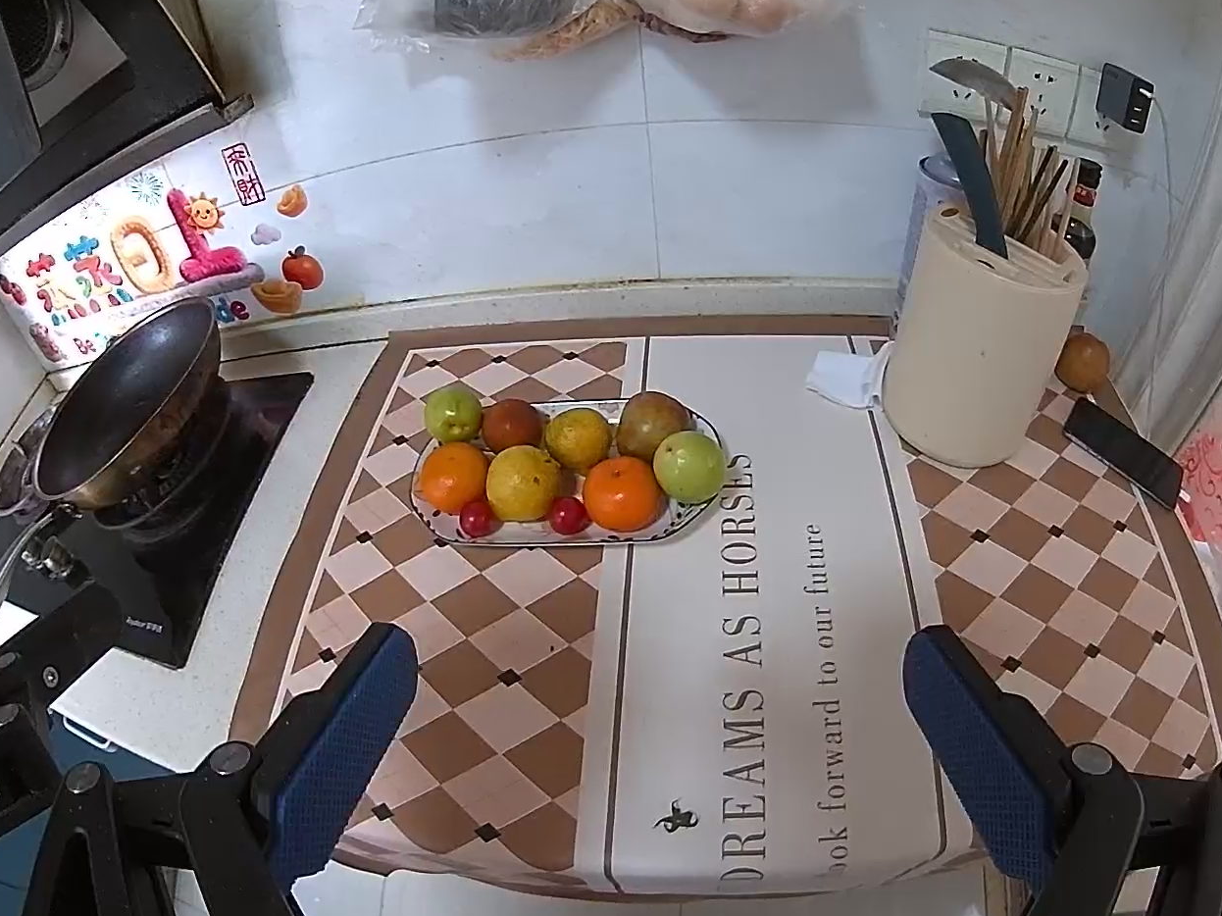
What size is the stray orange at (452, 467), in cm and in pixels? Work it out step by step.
Actual size ~ 5.9 cm
Edges: (449, 512), (455, 442)
Apparent size = sqrt((455 - 449)**2 + (512 - 442)**2) = 70 px
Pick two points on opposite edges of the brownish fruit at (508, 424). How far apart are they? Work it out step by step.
Actual size ~ 5.5 cm
Edges: (481, 429), (542, 419)
Apparent size = sqrt((542 - 481)**2 + (429 - 419)**2) = 62 px
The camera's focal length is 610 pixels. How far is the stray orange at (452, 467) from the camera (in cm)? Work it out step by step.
Depth = focal length * actual size / apparent size = 610 * 5.9 / 70 = 51.4 cm
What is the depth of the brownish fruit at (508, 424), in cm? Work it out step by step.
Depth = focal length * actual size / apparent size = 610 * 5.5 / 62 = 54.1 cm
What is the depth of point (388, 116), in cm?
50.3
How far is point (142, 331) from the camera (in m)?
0.571
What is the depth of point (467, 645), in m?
0.444
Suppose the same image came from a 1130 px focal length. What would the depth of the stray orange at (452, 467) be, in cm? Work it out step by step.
Depth = focal length * actual size / apparent size = 1130 * 5.9 / 70 = 95.2 cm
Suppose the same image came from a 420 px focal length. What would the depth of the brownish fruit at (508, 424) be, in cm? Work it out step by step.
Depth = focal length * actual size / apparent size = 420 * 5.5 / 62 = 37.3 cm
